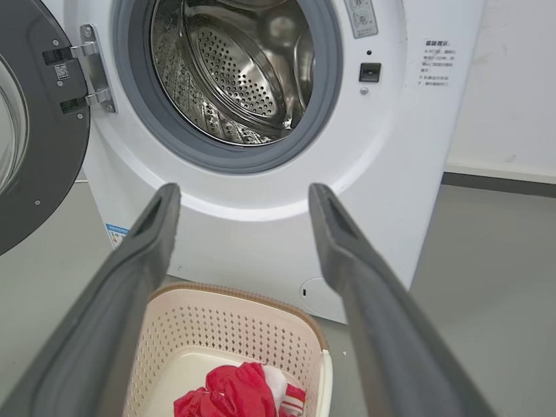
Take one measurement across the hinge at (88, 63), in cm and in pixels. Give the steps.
Actual size ≈ 12.0 cm
Endpoints: (79, 28), (99, 105)
Size in pixels = √((99 − 79)² + (105 − 28)²) = 80 px
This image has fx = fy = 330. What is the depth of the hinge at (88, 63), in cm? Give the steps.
Depth = focal length × actual size / size in pixels = 330 × 12.0 / 80 = 49.5 cm
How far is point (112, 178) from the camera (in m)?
0.630
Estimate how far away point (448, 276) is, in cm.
70.8
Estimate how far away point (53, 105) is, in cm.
48.6
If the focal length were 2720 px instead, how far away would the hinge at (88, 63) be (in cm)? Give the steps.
Depth = focal length × actual size / size in pixels = 2720 × 12.0 / 80 = 408.0 cm
